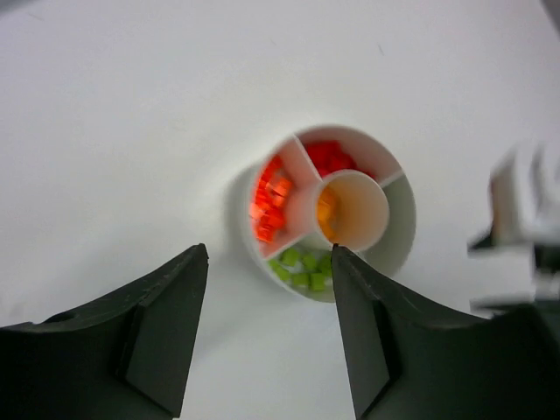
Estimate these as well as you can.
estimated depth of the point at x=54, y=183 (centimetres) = 30.9
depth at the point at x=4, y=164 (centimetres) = 30.0
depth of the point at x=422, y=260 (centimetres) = 40.5
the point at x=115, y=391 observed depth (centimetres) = 6.9
